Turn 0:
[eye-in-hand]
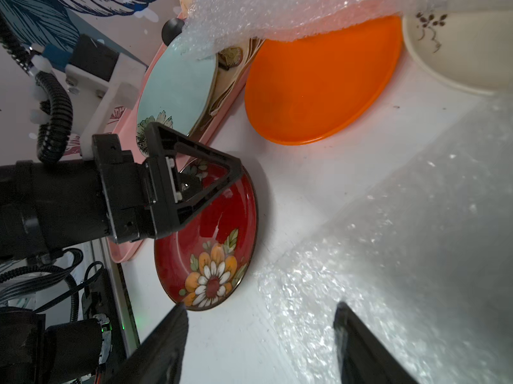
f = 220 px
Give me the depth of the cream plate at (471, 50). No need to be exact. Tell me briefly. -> Roughly 14 cm.
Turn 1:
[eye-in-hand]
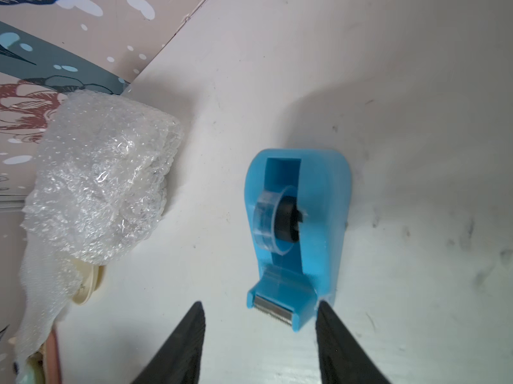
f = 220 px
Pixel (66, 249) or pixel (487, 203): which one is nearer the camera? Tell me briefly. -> Pixel (487, 203) is closest.
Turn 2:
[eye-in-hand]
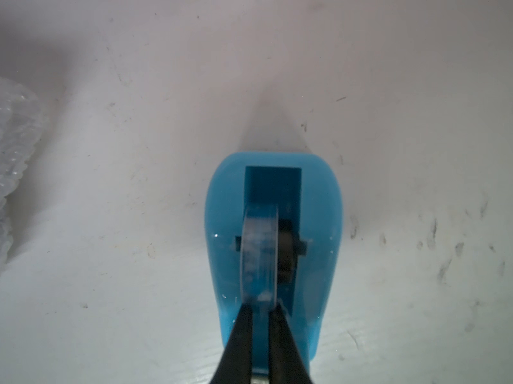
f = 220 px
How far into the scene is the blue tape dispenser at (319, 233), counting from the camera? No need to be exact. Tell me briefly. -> Close to 8 cm.
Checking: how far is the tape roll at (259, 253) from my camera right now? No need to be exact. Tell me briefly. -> The depth is 8 cm.
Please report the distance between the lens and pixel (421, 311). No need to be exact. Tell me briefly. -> Roughly 12 cm.
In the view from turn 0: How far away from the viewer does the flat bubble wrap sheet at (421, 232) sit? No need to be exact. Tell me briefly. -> Roughly 14 cm from the viewpoint.
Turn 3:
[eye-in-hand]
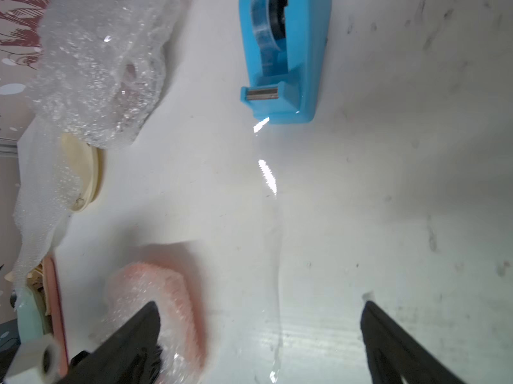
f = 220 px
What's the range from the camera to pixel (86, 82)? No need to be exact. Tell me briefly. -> Somewhere near 24 cm.
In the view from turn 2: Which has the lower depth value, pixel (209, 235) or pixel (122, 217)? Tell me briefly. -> Pixel (209, 235) is the nearer one.
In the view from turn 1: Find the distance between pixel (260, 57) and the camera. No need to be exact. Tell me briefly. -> It's about 18 cm away.
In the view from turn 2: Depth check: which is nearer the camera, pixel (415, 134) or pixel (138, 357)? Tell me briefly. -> Pixel (415, 134), it seems.
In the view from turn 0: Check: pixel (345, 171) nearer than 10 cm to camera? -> No.
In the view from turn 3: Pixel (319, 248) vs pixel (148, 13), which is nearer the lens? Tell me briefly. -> Pixel (319, 248), I think.
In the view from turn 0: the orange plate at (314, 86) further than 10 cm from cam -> Yes.
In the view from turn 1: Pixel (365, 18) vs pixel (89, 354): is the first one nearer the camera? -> Yes.
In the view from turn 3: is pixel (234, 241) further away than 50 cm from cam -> No.
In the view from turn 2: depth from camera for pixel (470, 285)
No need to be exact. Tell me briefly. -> Estimated at 11 cm.
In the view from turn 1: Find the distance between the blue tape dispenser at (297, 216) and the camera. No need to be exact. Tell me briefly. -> Close to 12 cm.
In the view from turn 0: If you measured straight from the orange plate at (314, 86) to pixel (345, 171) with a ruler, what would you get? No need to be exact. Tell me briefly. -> Somewhere around 9 cm.
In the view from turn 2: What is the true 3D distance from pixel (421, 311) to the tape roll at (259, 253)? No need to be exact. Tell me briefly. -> It comes to 11 cm.
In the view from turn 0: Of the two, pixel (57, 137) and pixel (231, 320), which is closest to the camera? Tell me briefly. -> It looks like pixel (57, 137) is nearer.
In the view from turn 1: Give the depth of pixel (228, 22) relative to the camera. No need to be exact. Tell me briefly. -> The camera is 20 cm from pixel (228, 22).
